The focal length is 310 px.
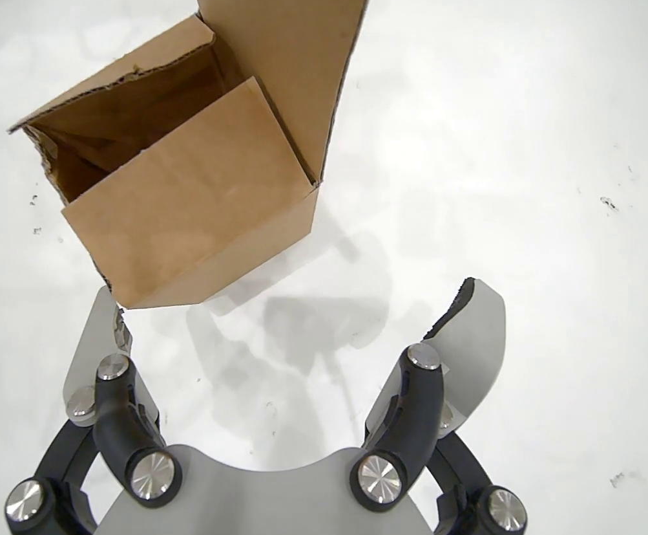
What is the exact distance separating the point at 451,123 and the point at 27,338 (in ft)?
0.958

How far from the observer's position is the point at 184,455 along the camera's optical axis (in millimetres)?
59

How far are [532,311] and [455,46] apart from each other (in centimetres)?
16.5

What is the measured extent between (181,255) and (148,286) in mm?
15

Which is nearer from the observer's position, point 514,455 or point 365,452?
point 365,452

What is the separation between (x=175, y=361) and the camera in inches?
6.80

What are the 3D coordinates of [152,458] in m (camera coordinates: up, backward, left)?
(-0.037, -0.056, 0.033)

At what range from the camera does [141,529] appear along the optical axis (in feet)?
0.159

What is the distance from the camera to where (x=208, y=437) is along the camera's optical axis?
172 millimetres

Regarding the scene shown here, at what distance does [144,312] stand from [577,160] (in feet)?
0.902

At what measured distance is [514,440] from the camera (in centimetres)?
18.1

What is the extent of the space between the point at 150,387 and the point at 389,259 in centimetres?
15.9

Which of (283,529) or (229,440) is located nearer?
(283,529)

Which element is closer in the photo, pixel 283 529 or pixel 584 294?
pixel 283 529

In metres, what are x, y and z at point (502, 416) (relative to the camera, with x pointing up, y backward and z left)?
(-0.083, -0.182, -0.099)

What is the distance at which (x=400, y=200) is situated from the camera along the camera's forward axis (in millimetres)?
185

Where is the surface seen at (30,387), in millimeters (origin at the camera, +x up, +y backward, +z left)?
(-76, -166, 183)

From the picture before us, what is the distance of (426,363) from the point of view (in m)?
0.082

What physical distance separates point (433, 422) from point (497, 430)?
14.1 cm

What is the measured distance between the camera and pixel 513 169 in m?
0.190

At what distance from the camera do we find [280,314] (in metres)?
0.178
